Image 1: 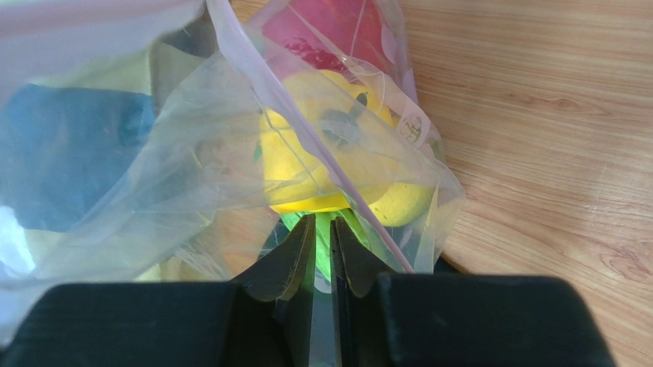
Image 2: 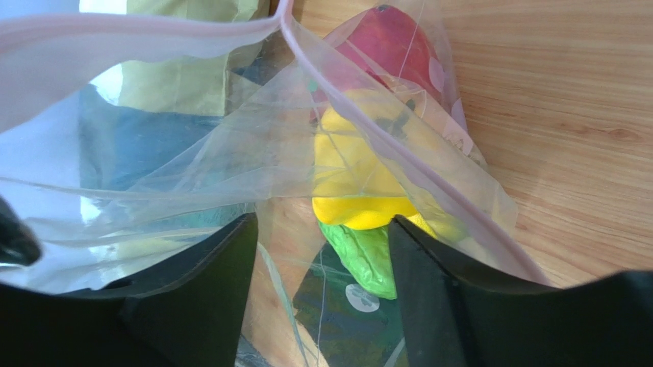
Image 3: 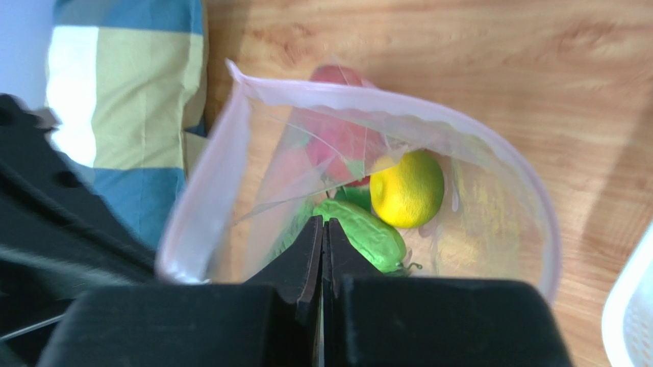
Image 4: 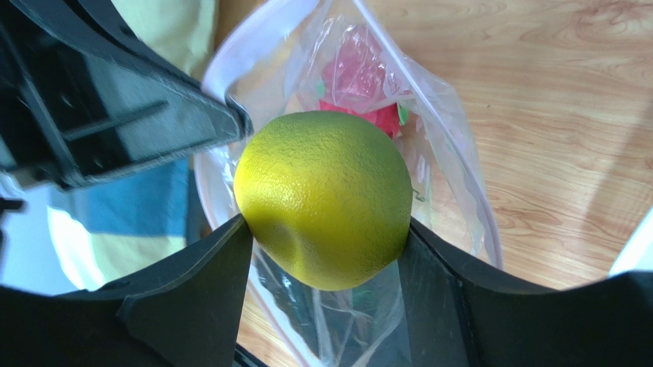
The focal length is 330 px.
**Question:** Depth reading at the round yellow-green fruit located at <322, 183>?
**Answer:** 11.2 cm.

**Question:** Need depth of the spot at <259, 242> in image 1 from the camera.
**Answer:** 35.9 cm.

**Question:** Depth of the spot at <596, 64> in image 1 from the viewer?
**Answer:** 18.8 cm.

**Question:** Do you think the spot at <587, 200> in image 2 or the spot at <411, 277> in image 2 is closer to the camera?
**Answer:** The spot at <411, 277> in image 2.

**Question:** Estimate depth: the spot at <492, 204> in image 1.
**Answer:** 23.7 cm.

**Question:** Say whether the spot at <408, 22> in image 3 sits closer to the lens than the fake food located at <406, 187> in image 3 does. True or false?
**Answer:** False.

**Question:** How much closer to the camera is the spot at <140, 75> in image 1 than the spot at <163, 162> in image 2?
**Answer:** 6.5 cm.

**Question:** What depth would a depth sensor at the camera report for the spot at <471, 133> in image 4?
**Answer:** 32.8 cm.

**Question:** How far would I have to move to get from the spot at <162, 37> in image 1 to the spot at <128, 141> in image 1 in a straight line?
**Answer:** 11.0 cm.

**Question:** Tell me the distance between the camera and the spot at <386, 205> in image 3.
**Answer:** 28.7 cm.

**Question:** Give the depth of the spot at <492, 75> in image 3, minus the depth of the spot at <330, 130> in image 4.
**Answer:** 18.5 cm.

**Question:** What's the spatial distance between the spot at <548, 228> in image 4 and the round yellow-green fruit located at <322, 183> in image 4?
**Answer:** 28.7 cm.

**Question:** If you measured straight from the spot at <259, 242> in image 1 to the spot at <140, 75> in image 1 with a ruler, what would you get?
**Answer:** 20.8 cm.

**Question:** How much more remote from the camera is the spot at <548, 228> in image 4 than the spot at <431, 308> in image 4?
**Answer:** 20.9 cm.

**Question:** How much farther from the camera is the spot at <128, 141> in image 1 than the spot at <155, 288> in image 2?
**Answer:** 26.5 cm.

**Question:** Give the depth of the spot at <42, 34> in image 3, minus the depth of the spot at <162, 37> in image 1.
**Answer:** 27.3 cm.

